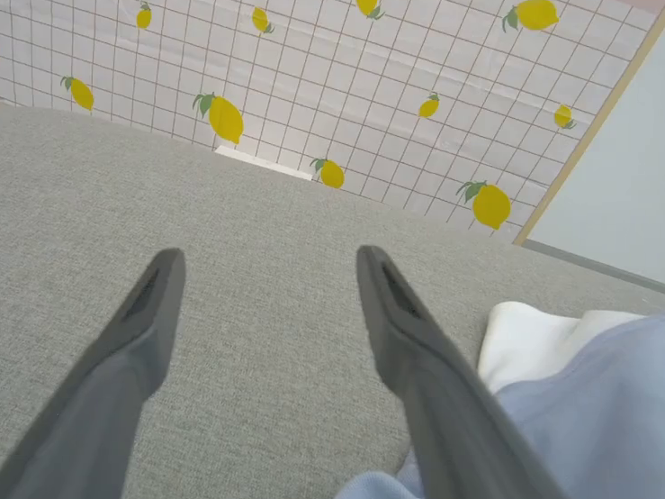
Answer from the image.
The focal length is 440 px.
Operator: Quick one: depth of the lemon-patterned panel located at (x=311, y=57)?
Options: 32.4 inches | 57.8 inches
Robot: 32.4 inches
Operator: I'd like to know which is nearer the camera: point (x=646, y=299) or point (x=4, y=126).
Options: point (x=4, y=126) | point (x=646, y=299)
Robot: point (x=4, y=126)
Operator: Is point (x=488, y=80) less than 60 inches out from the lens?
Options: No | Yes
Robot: Yes
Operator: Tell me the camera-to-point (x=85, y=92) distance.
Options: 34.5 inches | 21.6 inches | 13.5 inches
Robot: 34.5 inches
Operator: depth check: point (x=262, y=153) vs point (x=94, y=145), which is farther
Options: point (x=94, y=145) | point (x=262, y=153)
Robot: point (x=262, y=153)
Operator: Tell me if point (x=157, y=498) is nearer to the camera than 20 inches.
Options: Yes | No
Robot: Yes
